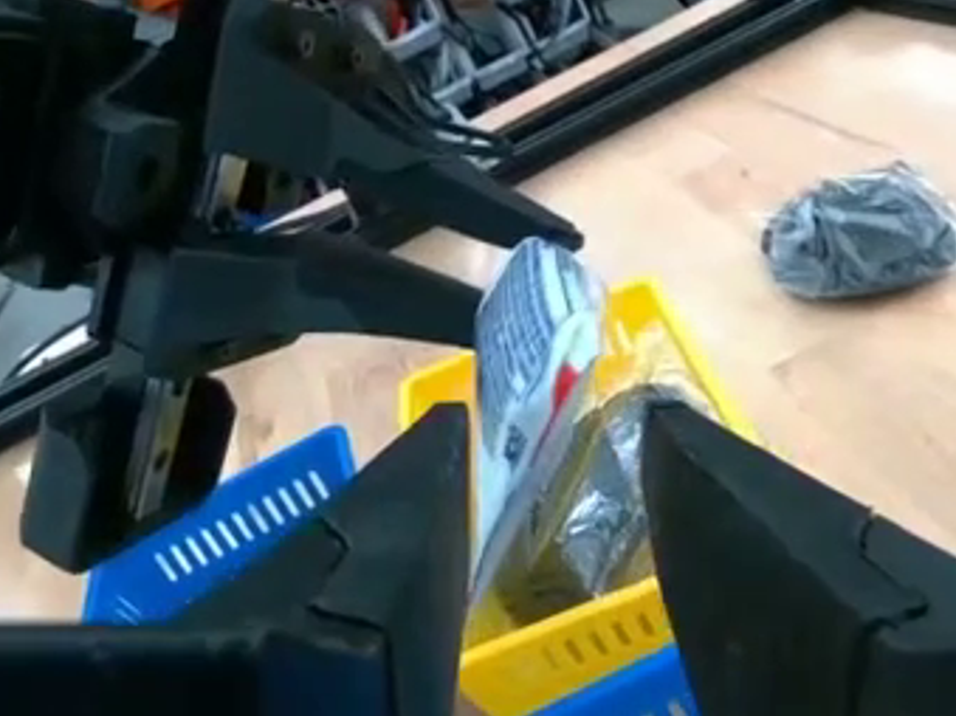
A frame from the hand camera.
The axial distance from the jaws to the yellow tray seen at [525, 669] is 99 mm.
